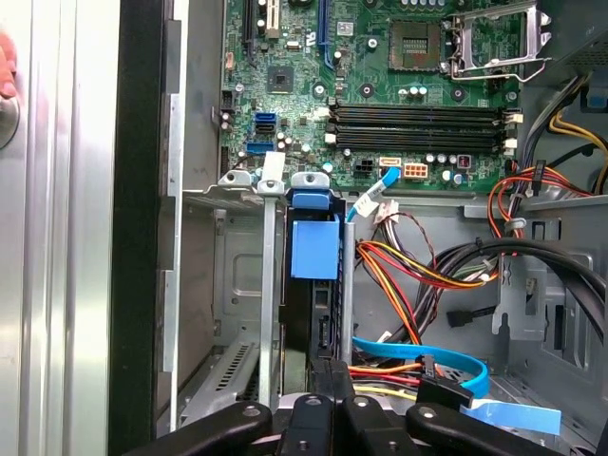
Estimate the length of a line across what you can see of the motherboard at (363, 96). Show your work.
Real span ~ 24.0 cm
Opposite edges: (221, 96), (518, 96)
Span in the image = 518 - 221 = 297 px
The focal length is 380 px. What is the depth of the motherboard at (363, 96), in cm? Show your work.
Depth = focal length * real span / span in the image = 380 * 24.0 / 297 = 30.7 cm
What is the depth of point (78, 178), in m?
0.331
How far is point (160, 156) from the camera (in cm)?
15.7
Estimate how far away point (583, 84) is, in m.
0.305
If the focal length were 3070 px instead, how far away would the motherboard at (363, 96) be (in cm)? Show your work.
Depth = focal length * real span / span in the image = 3070 * 24.0 / 297 = 248.1 cm
